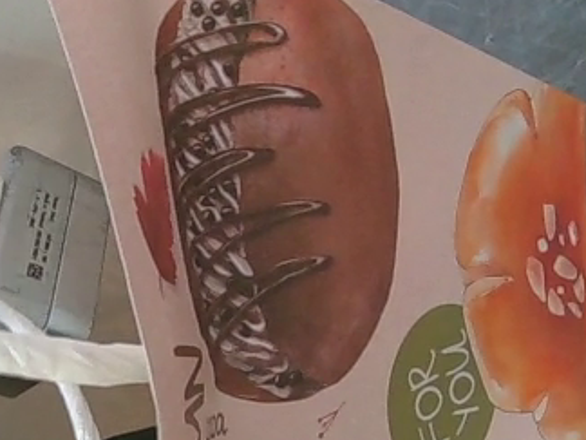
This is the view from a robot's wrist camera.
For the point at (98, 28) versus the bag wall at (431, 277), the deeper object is the bag wall at (431, 277).
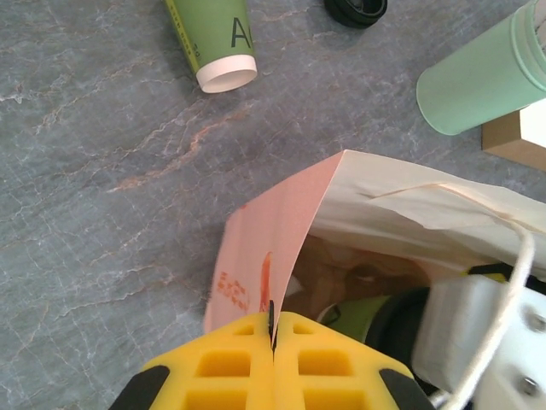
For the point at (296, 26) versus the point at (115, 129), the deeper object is the point at (296, 26).
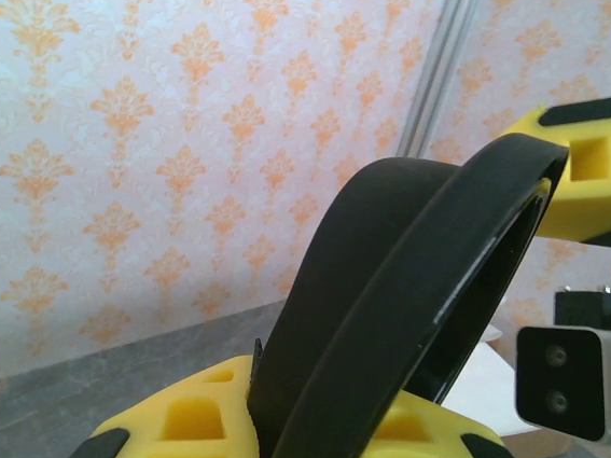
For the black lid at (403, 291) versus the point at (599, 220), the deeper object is the point at (599, 220).
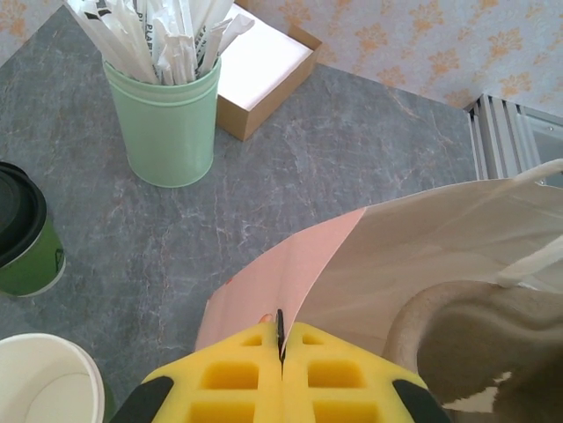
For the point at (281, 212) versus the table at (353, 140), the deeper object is the table at (353, 140).
